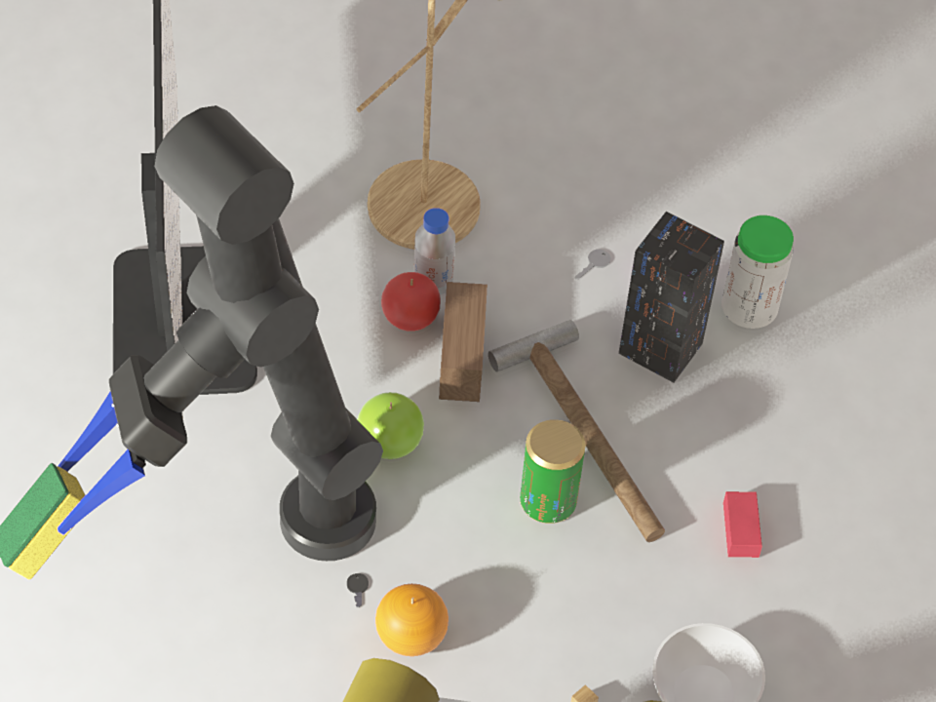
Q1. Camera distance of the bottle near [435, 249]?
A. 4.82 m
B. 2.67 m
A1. B

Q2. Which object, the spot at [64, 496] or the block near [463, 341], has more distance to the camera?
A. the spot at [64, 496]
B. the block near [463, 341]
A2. B

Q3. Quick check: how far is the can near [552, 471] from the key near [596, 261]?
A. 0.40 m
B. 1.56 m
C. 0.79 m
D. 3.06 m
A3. A

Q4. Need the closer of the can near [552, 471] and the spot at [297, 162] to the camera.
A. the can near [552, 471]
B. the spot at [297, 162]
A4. A

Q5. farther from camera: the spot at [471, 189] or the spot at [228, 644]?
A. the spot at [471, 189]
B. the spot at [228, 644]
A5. A

